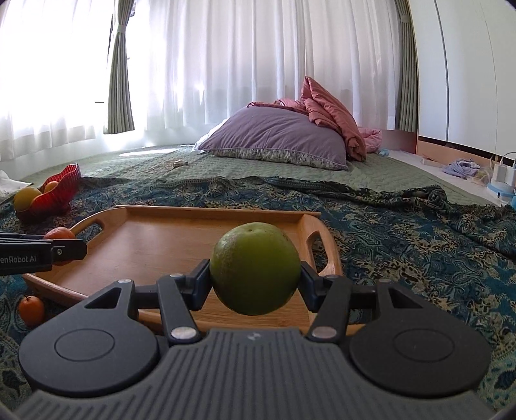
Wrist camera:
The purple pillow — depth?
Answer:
about 1001 mm
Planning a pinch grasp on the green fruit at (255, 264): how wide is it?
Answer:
about 45 mm
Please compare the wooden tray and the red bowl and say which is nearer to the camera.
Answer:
the wooden tray
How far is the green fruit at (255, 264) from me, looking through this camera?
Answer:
about 109 mm
